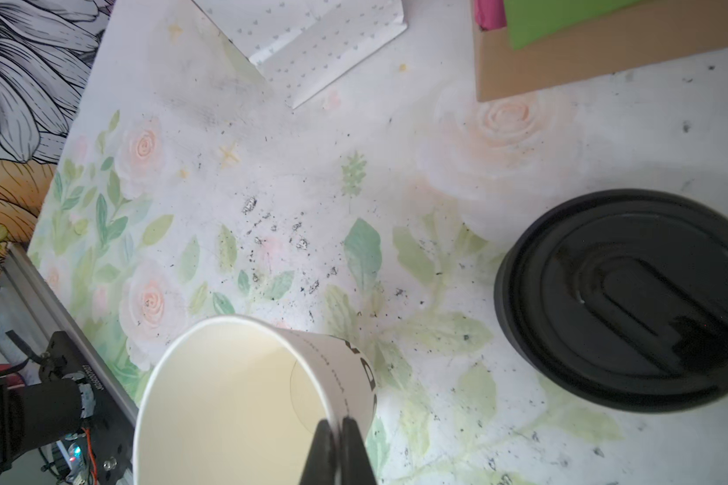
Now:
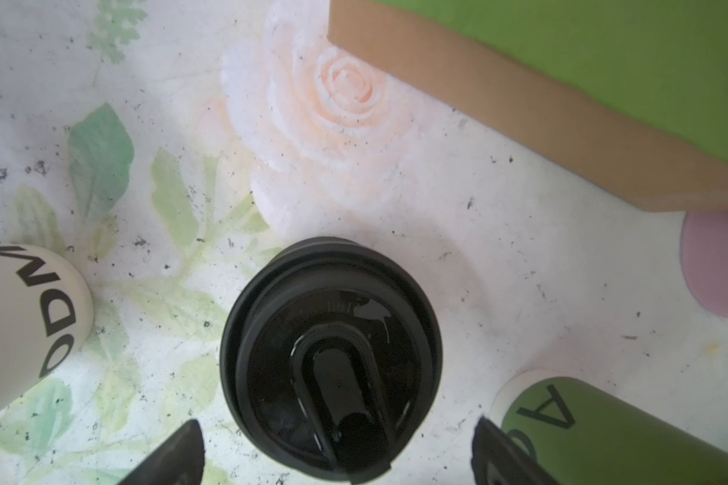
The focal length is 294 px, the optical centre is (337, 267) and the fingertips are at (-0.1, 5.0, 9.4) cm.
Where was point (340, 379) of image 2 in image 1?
[638, 291]
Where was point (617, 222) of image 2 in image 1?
out of view
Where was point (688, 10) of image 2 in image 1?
out of view
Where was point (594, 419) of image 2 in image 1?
out of view
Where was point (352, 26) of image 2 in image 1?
[495, 82]
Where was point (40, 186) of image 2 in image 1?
[335, 282]
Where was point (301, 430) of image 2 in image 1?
[634, 360]
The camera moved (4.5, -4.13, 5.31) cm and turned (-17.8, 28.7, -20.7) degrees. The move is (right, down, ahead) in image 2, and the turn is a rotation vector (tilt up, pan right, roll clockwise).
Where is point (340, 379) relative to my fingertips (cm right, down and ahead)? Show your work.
Match in image 1: (638, 291)
Lens distortion: small
Corrected for the turn = (638, 291) rotated by (17.8, -28.7, 20.7) degrees = (421, 259)
Disparity in y = 259 − 379 = -120 px
Pixels from centre = 259 − 267 = -8 px
Depth = (focal length × move down − pixels from centre × move ahead) / disparity = (294 × (-4.13) − (-8) × 5.31) / (-120) = (-1214.22 − (-42.48)) / (-120) = -1171.74 / (-120) = 9.8 cm
Right of the camera ≈ 0.1 cm
Down from the camera ≈ 3.5 cm
From the fingertips = (right, down, depth) − fingertips = (0.1, 3.5, 9.8) − (-0.1, 5.0, 9.4) = (0.2, -1.5, 0.4) cm
Between the fingers? maybe
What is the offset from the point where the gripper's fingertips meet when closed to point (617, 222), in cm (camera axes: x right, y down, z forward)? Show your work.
Match in image 1: out of view, so can't triangulate
Estimated depth ≈ 17.2 cm
Right of the camera = (x − centre x) × depth / focal length = (617 − 337) × 17.2 / 294 = 16.4 cm
Down from the camera = (y − centre y) × depth / focal length = (222 − 267) × 17.2 / 294 = -2.6 cm
From the fingertips = (right, down, depth) − fingertips = (16.4, -2.6, 17.2) − (-0.1, 5.0, 9.4) = (16.5, -7.6, 7.8) cm
Between the fingers? no
